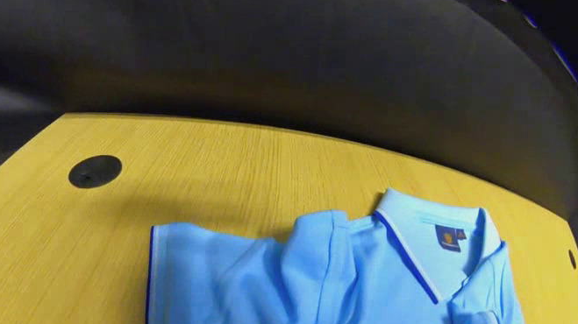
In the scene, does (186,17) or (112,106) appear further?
(112,106)

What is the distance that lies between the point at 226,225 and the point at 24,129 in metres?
0.33

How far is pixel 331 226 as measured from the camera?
18.1 centimetres

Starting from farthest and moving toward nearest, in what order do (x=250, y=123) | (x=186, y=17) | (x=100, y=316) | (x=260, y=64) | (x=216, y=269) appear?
(x=250, y=123) > (x=260, y=64) > (x=186, y=17) > (x=216, y=269) > (x=100, y=316)

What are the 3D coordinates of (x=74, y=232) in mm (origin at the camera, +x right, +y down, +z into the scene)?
(-148, 52, 148)

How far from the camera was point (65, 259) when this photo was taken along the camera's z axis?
127 millimetres

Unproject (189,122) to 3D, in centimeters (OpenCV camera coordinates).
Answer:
(-11.1, -5.5, 31.0)

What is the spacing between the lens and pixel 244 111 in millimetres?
300

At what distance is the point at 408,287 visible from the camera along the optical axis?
0.562 feet

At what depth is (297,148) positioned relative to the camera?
0.991 feet

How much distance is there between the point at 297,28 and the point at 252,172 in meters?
0.15

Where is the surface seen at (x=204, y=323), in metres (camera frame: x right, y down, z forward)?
(-0.040, 0.097, 0.121)

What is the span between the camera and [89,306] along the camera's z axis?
10.7 centimetres

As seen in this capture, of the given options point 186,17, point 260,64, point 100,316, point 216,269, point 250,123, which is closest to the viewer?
point 100,316

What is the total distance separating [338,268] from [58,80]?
1.130ft

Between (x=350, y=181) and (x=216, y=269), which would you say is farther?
(x=350, y=181)

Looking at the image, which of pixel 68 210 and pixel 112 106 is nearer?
pixel 68 210

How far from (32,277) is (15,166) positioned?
17.1 cm

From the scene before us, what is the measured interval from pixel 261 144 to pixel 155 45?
0.15 meters

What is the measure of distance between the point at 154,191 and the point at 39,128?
0.820 ft

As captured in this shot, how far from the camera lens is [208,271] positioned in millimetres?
149

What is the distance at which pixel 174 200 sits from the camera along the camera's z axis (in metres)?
0.20

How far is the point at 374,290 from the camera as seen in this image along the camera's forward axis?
16.8 cm
